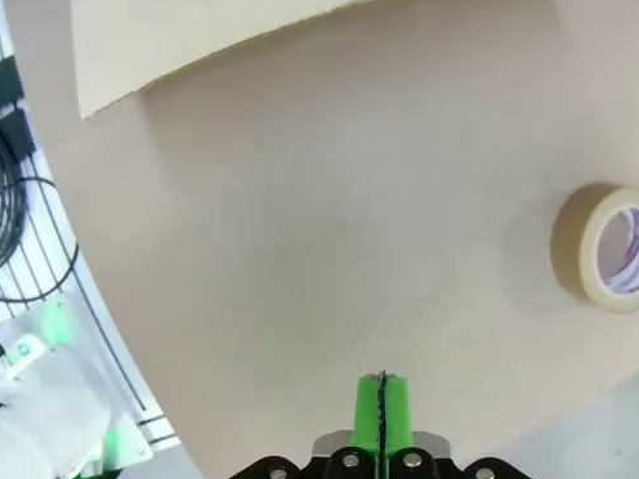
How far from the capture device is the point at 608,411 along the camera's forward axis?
1.41 metres

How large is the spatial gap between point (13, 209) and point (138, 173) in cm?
26.3

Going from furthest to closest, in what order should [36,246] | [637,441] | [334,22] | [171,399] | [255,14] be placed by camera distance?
[637,441], [36,246], [171,399], [334,22], [255,14]

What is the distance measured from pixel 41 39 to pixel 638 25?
55.8cm

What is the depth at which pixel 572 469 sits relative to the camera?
1.44 m

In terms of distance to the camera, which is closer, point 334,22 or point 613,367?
point 334,22

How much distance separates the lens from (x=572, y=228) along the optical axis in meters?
0.35

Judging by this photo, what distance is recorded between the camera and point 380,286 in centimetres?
38.1

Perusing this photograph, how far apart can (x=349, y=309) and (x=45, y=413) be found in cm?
33.7

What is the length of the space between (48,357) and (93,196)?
251 mm

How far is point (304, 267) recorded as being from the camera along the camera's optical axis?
376mm

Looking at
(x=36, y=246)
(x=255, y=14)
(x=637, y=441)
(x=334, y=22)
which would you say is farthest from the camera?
(x=637, y=441)

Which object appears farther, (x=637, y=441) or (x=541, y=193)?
(x=637, y=441)

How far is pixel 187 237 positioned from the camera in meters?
0.37

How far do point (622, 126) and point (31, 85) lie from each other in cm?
53.9

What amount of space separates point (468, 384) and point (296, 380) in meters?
0.16

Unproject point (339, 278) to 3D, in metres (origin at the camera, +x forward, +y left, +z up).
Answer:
(0.378, -0.016, -0.032)

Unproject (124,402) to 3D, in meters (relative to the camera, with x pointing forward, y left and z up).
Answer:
(0.537, 0.254, -0.202)

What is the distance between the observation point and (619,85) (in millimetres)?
363

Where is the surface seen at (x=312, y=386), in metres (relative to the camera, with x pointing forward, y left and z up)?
(0.391, 0.007, -0.127)

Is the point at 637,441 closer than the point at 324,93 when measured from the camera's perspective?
No

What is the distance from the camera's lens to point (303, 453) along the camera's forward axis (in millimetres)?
399

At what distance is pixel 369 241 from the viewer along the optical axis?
0.38 metres
